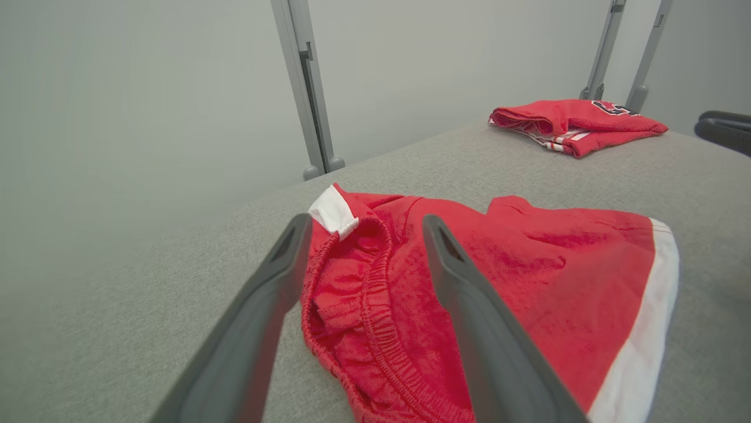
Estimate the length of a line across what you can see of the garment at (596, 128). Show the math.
True size: about 22.1 cm
Opposite edges: (508, 128), (667, 128)
Size in the image = 667 - 508 = 159 px
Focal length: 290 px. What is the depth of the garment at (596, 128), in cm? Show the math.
Depth = focal length * true size / size in the image = 290 * 22.1 / 159 = 40.3 cm
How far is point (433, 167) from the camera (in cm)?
38.1
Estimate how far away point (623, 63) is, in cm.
96.3
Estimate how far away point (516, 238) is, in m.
0.192
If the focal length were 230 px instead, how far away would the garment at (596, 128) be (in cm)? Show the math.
Depth = focal length * true size / size in the image = 230 * 22.1 / 159 = 32.0 cm
